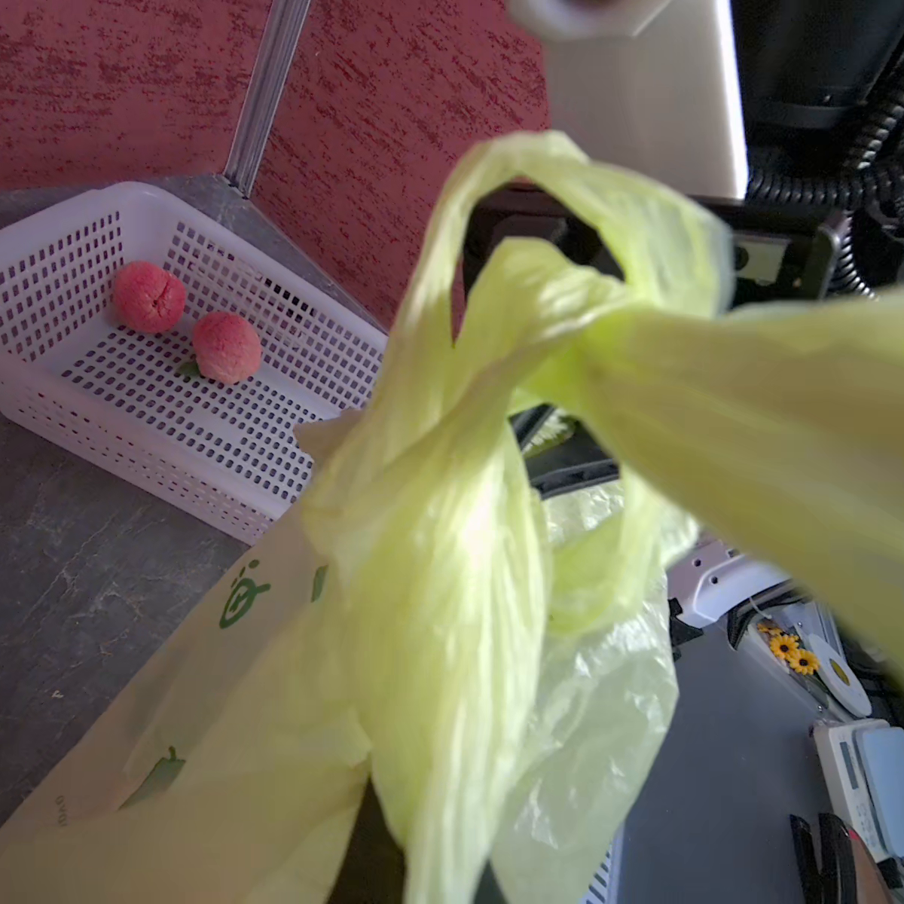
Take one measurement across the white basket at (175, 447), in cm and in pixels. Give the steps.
True size ≈ 24.7 cm
Edge pixels: (72, 451), (217, 225)
Size in pixels = √((217 − 72)² + (451 − 225)²) = 269 px
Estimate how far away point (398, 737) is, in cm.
7.3
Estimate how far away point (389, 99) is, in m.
0.700
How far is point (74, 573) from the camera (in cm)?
35.9
